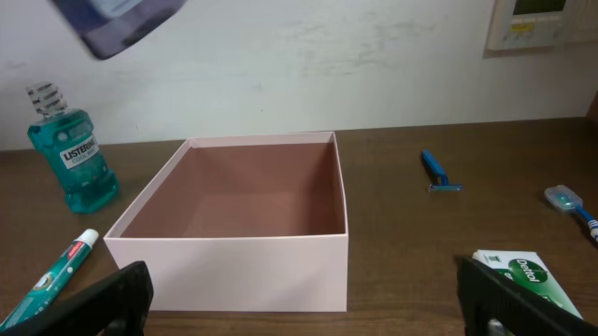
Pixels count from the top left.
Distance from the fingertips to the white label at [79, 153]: 425 millimetres.
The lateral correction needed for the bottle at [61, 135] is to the left.
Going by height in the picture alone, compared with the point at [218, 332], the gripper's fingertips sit higher.
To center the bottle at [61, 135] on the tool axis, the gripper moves 301 millimetres left and 51 millimetres down.
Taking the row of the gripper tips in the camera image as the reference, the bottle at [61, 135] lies above it.
